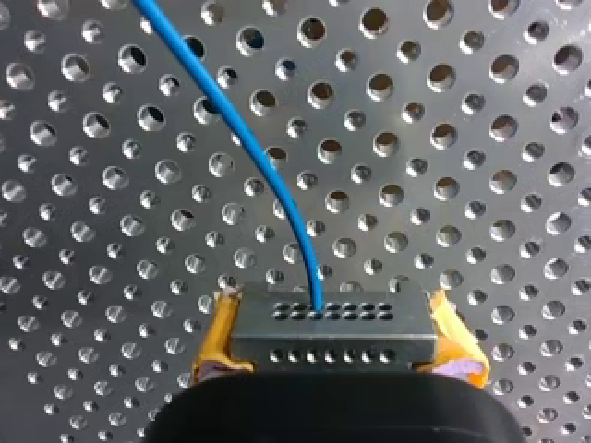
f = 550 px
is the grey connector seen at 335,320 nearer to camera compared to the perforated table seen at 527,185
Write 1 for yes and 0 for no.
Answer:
1
